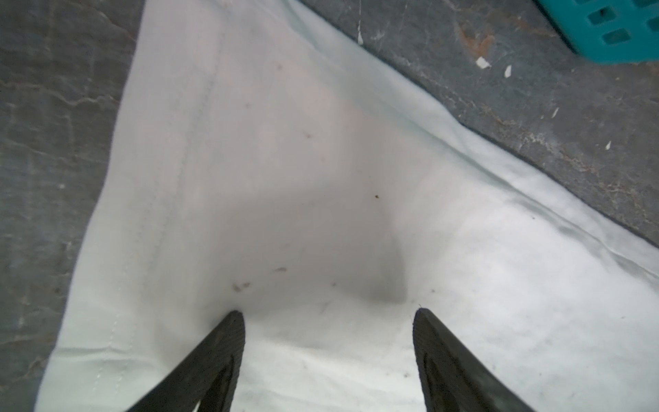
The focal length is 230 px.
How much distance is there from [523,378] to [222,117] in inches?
7.66

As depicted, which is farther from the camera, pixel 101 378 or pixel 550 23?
pixel 550 23

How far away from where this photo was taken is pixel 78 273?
85 mm

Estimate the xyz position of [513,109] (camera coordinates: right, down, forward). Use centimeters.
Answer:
(8.9, -4.0, 11.0)

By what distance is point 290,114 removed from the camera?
0.09m

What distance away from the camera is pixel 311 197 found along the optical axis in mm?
97

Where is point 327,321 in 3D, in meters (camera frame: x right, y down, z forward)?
(-0.001, 0.052, 0.104)

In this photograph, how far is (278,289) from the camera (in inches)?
3.87

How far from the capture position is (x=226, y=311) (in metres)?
0.10

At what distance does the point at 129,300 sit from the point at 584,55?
0.22 meters

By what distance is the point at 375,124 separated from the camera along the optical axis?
9.9 centimetres

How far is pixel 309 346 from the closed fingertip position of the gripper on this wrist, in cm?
1.6

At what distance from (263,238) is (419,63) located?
0.318 feet

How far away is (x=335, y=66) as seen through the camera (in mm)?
94

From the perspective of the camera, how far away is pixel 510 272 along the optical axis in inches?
4.64

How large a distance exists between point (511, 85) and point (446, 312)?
107mm

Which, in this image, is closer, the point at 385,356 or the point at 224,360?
the point at 224,360

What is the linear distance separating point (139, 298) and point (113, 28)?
92 mm

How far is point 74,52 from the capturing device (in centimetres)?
7.9

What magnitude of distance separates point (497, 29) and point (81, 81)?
0.17 metres

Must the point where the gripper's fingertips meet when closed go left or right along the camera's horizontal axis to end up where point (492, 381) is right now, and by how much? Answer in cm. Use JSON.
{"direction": "right", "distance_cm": 4.1}

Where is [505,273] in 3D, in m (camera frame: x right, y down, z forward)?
(0.090, 0.036, 0.117)

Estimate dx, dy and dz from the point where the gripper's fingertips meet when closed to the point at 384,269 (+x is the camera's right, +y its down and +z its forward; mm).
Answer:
(26, -20, 12)

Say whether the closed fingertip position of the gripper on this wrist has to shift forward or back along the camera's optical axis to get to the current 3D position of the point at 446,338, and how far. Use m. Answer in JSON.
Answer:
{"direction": "back", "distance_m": 0.020}

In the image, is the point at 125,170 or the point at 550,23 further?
the point at 550,23
